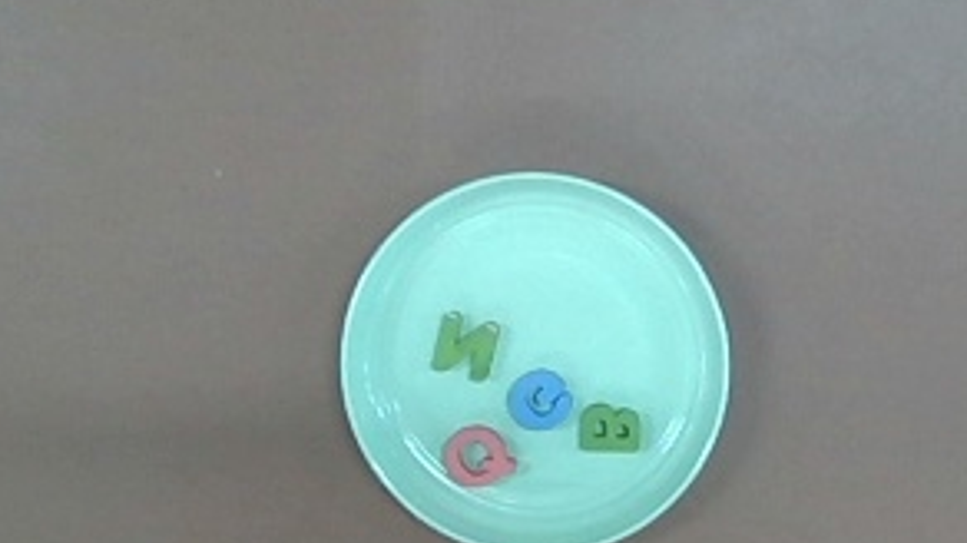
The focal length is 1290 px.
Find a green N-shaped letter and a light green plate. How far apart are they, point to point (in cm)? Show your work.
Green N-shaped letter: at (458, 345), depth: about 67.4 cm
Light green plate: at (538, 362), depth: about 67.6 cm
Gap in the image plane: about 4.2 cm
Depth gap = 67.6 - 67.4 = 0.2 cm
Distance = sqrt(gap in the image plane^2 + depth gap^2) = sqrt(4.2^2 + 0.2^2) = 4.2 cm
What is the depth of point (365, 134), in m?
0.659
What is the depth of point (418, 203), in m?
0.666
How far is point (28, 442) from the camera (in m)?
0.694
